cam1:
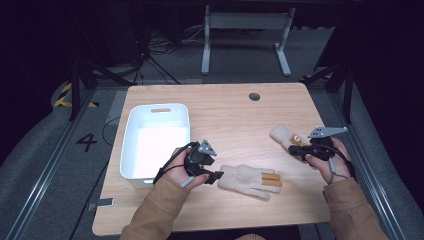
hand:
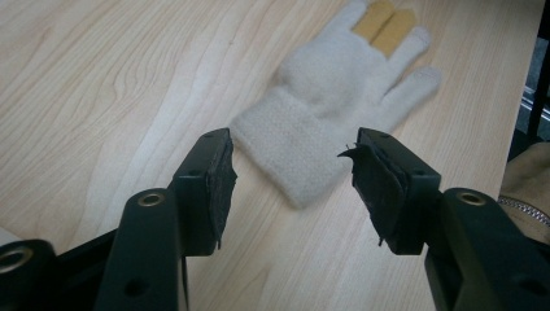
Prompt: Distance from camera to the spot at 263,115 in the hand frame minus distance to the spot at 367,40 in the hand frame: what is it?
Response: about -1.7 inches

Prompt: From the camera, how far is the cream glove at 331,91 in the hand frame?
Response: about 7.7 inches

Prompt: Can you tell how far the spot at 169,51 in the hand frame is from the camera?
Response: about 8.6 inches

